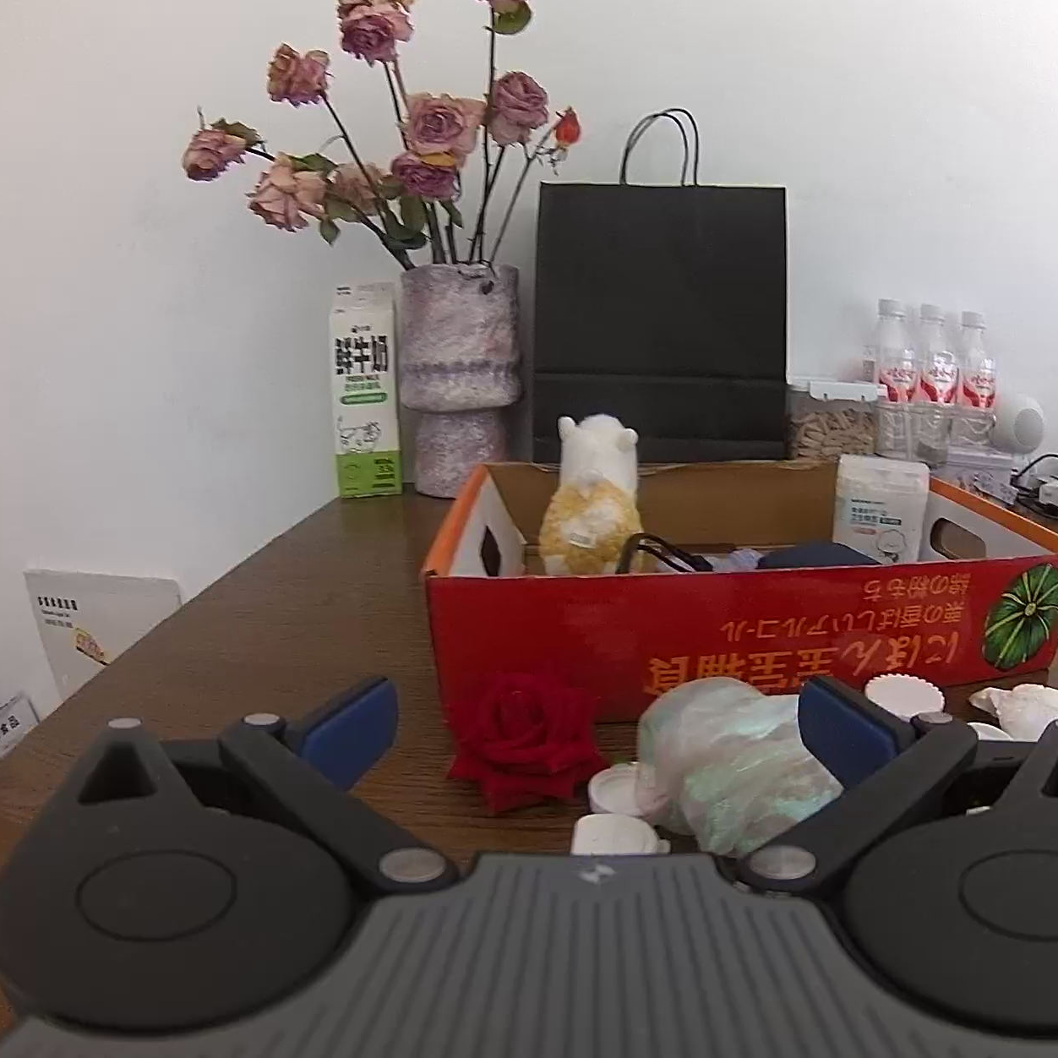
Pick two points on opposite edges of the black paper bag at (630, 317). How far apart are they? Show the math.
Physical size ~ 24.9 cm
Edges: (532, 316), (786, 320)
Size in pixels = sqrt((786 - 532)**2 + (320 - 316)**2) = 254 px
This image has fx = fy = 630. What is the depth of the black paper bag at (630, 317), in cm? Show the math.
Depth = focal length * physical size / size in pixels = 630 * 24.9 / 254 = 61.8 cm
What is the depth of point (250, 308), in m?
0.687
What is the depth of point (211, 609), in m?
0.364
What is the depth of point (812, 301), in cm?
68.2
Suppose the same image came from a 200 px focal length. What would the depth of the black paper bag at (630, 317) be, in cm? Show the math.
Depth = focal length * physical size / size in pixels = 200 * 24.9 / 254 = 19.6 cm
